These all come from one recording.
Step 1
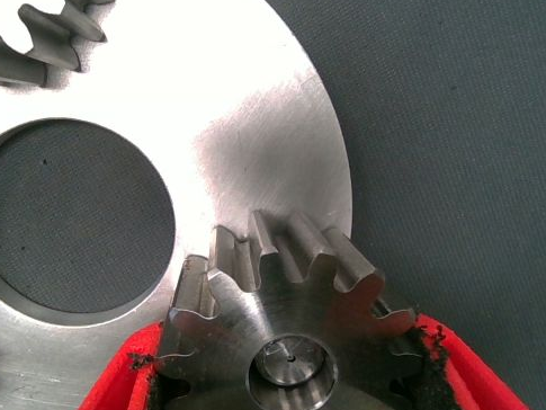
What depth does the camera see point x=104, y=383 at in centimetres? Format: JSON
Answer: {"value_cm": 7.1}
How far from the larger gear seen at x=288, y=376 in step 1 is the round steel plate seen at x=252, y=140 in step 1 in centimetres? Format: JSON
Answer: {"value_cm": 5.2}
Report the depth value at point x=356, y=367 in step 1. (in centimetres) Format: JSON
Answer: {"value_cm": 7.8}
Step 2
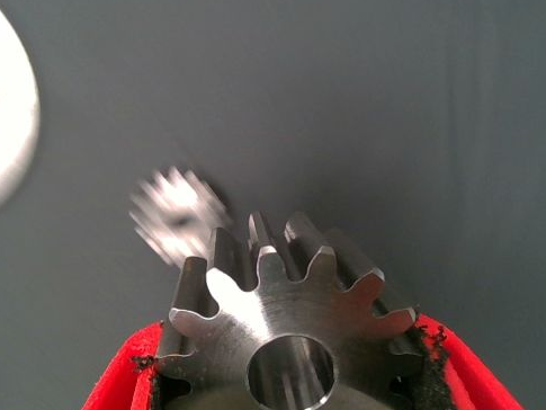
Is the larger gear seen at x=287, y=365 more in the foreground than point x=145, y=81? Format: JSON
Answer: {"value": true}
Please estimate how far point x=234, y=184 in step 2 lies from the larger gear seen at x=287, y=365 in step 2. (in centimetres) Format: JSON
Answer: {"value_cm": 15.3}
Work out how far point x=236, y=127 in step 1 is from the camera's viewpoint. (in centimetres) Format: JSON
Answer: {"value_cm": 10.0}
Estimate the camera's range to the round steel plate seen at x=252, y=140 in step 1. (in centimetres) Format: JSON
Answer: {"value_cm": 10.1}
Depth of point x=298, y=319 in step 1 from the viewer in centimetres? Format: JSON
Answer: {"value_cm": 7.4}
